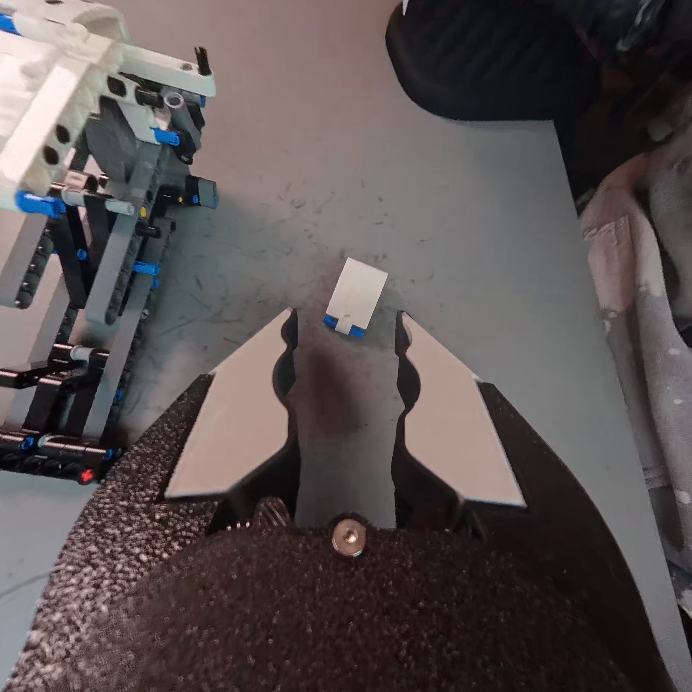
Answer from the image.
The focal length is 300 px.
| point-to-point distance the spot at (411, 440)–the spot at (495, 305) (cm) | 15.1 |
| the spot at (626, 78) camera depth (cm) | 44.7 |
| true distance the spot at (626, 78) to the spot at (117, 561) (cm) | 75.1 |
